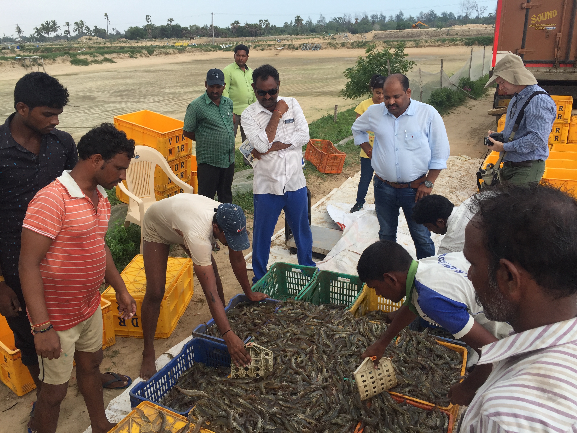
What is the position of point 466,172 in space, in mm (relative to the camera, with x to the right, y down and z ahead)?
(3791, -934, 8977)

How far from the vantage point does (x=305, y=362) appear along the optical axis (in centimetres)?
319

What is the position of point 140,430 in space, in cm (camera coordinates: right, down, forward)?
(-88, 127, 250)

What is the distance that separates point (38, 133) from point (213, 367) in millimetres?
2175

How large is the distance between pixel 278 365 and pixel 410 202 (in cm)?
228

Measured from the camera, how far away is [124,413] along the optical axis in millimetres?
3328

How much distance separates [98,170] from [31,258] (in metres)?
0.64

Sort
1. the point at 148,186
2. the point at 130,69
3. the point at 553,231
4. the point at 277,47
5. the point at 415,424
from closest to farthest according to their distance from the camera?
the point at 553,231 < the point at 415,424 < the point at 148,186 < the point at 130,69 < the point at 277,47

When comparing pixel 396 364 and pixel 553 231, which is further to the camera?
pixel 396 364

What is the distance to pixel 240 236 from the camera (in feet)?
10.0

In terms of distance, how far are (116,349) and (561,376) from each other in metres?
4.03

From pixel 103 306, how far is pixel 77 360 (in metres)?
1.03

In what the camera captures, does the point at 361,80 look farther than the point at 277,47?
No

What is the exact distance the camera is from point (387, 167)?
14.5 ft

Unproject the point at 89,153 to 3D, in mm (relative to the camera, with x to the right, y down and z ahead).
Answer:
(-1236, -388, 2605)

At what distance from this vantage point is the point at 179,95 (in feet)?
68.1

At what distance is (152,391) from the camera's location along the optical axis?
302 cm

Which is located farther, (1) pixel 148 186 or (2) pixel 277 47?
(2) pixel 277 47

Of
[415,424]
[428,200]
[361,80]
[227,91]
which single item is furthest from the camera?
[361,80]

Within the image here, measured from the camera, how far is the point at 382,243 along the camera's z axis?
276 centimetres

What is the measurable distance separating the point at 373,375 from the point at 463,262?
940 mm

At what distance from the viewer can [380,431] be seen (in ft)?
8.54

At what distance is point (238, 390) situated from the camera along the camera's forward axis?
116 inches
